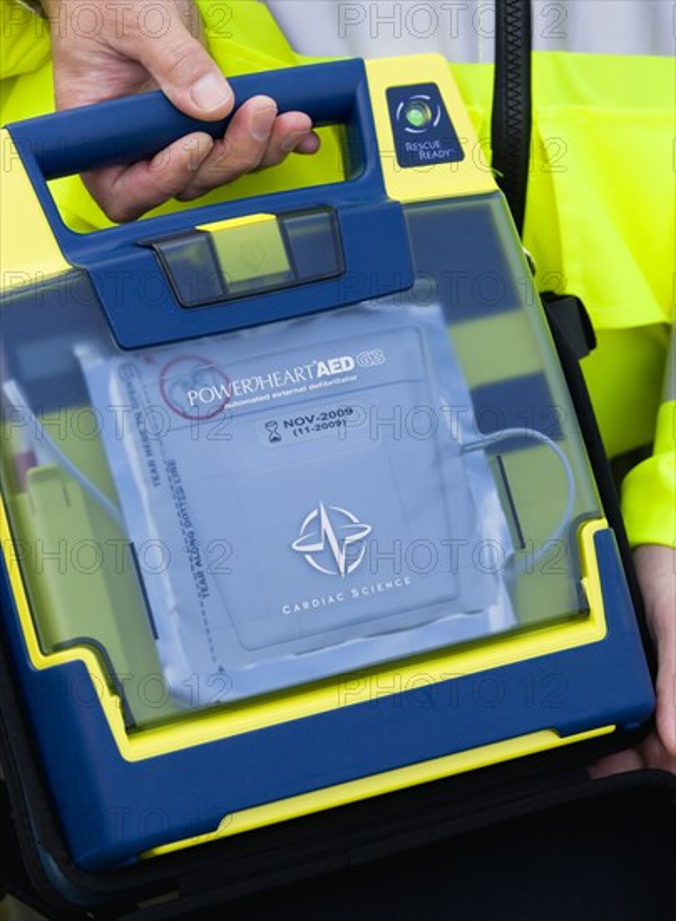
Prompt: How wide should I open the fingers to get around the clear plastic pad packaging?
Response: 19.0 centimetres

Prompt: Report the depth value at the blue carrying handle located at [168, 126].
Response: 84.6 centimetres

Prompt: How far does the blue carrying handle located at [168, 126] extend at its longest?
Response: 16.1 centimetres

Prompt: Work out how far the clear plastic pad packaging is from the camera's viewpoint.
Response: 80.9 centimetres

